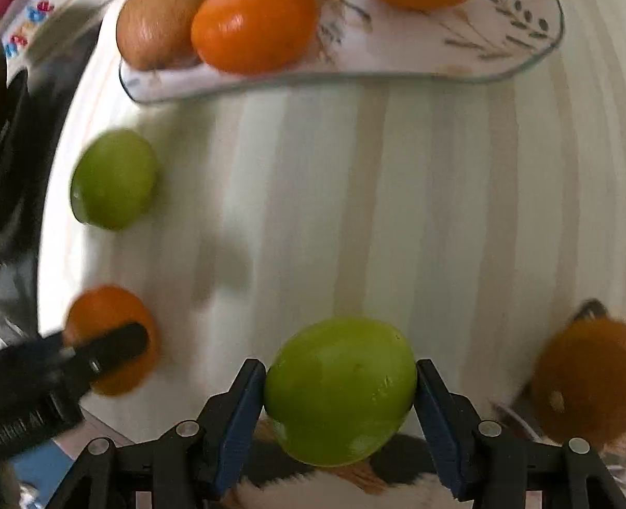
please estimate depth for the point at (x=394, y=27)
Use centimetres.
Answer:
13.1 centimeters
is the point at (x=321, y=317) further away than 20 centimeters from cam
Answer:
No
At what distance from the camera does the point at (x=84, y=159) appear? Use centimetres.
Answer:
12.8 centimeters
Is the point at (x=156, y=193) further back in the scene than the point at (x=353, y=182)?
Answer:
Yes
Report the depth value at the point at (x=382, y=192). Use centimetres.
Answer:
13.7 centimeters
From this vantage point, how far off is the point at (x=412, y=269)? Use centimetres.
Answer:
13.2 centimeters
